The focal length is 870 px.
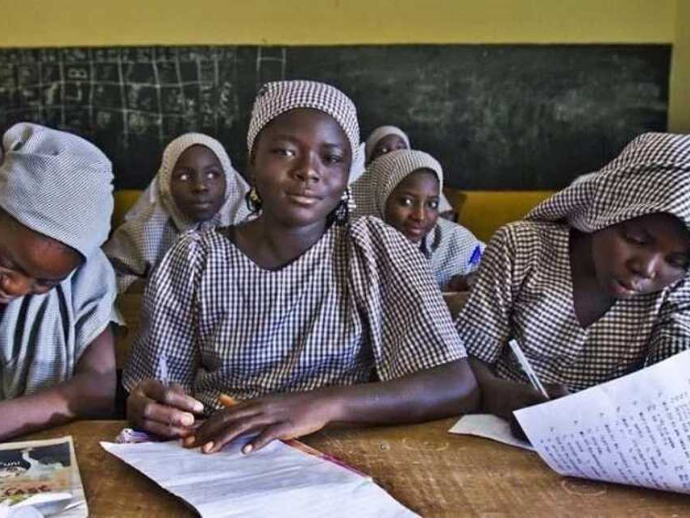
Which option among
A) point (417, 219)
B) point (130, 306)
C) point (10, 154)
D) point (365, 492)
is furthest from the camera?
point (417, 219)

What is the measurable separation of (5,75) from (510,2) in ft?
13.9

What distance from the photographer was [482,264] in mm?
1721

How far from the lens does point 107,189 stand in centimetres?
140

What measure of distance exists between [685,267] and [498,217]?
5.82m

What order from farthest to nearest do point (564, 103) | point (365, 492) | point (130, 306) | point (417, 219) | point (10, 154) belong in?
point (564, 103), point (417, 219), point (130, 306), point (10, 154), point (365, 492)

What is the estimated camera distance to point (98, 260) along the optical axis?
5.00 feet

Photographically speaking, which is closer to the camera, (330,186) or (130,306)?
(330,186)

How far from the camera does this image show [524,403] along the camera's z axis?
4.39ft

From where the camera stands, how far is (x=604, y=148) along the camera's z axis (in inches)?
286

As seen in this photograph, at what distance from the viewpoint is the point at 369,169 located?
12.4ft

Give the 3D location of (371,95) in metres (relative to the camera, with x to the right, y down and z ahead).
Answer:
(0.22, -1.35, 7.23)

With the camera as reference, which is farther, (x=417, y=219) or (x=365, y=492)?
(x=417, y=219)

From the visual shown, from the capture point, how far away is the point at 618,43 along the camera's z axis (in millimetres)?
7199

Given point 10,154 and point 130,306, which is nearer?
point 10,154

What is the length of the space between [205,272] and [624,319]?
75 cm

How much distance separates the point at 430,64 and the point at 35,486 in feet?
21.6

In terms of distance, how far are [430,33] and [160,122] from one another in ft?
7.73

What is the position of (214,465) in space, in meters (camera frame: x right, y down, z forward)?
(-0.16, 0.25, 1.07)

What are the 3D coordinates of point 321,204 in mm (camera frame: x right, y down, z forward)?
(-43, -98, 1577)

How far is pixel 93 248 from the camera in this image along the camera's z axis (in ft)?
4.53

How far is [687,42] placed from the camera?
23.1 ft

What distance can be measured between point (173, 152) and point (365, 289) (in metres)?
2.82
